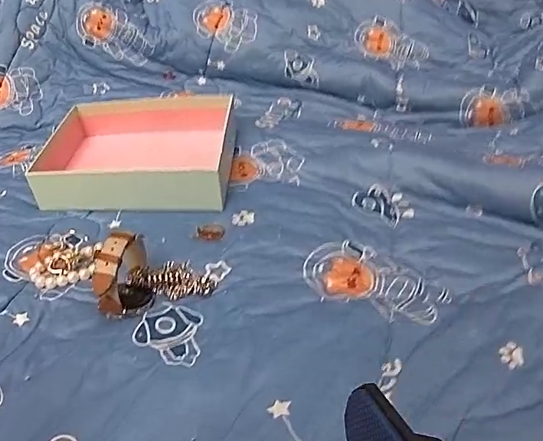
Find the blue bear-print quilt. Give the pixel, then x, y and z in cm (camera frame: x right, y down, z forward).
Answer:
(383, 188), at (11.5, -3.3, 47.1)

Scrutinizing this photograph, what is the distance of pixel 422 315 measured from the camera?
1.088 ft

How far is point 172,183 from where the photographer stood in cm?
42.6

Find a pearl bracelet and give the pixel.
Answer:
(62, 270)

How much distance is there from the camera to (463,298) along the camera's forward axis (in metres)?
0.349

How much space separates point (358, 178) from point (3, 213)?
0.372 metres

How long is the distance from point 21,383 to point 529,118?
24.86 inches

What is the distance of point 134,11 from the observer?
2.294 feet

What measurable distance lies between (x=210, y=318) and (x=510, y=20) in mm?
715

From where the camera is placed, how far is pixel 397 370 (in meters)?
0.288

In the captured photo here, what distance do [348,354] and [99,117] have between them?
0.418m

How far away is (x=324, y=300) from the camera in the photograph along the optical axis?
0.342 m

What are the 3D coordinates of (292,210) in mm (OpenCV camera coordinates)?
(20, -10, 441)

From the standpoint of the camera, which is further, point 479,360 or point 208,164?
point 208,164

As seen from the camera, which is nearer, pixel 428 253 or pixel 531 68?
pixel 428 253

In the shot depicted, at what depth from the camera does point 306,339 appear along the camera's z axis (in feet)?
1.009

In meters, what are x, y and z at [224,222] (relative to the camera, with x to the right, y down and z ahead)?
(-0.043, 0.002, 0.429)

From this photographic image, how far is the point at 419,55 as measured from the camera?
68.9cm

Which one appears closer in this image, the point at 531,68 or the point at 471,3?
the point at 531,68
